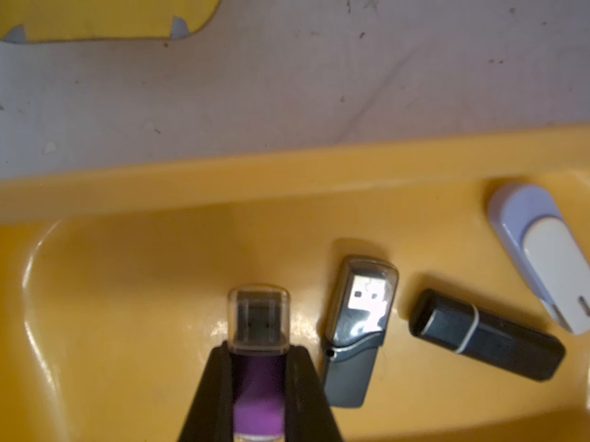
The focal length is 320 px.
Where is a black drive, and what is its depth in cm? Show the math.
Position in the image: (487, 335)
Edges: (415, 310), (559, 365)
Size in pixels = √((559 − 415)² + (365 − 310)²) = 154 px
Actual size ≈ 5.7 cm
Distance from the camera = focal length × actual size ÷ size in pixels = 320 × 5.7 ÷ 154 = 11.8 cm
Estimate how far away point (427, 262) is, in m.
0.114
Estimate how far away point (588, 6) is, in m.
0.099
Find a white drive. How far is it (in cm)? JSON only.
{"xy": [551, 259], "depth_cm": 10.5}
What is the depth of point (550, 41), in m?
0.102
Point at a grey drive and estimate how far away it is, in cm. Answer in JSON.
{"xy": [357, 333], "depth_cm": 11.1}
